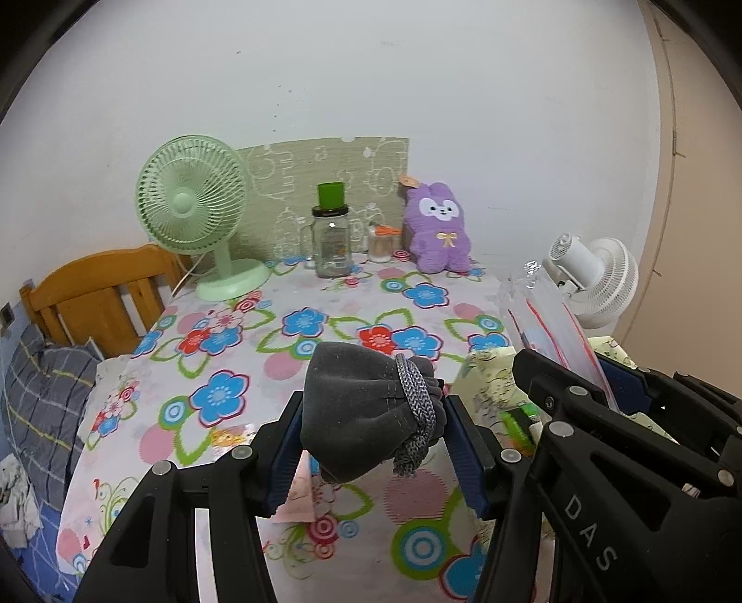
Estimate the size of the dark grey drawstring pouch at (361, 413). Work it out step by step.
Physical size ~ 5.1 cm
Edges: (302, 410), (445, 418)
Apparent size = sqrt((445 - 302)**2 + (418 - 410)**2) = 143 px
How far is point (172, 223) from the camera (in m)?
0.364
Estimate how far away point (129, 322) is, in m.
0.653
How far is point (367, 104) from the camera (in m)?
0.491
